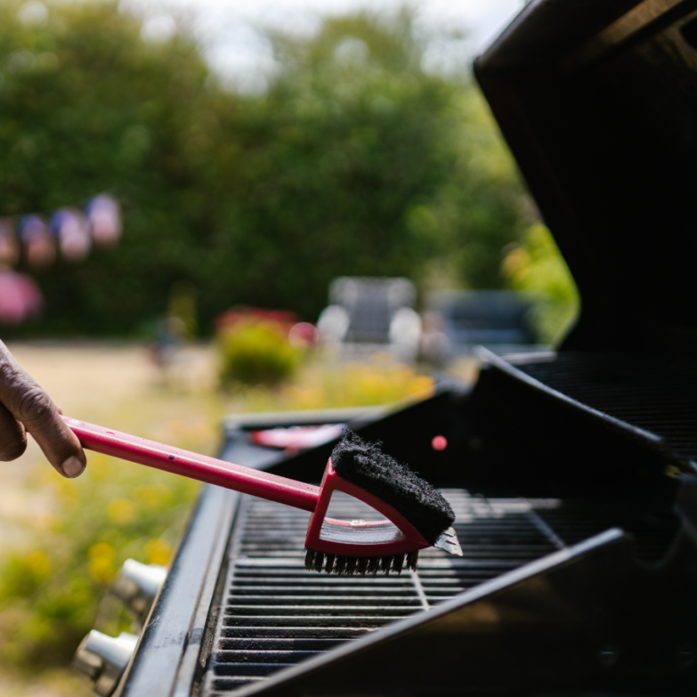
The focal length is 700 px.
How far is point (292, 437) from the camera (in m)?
2.02
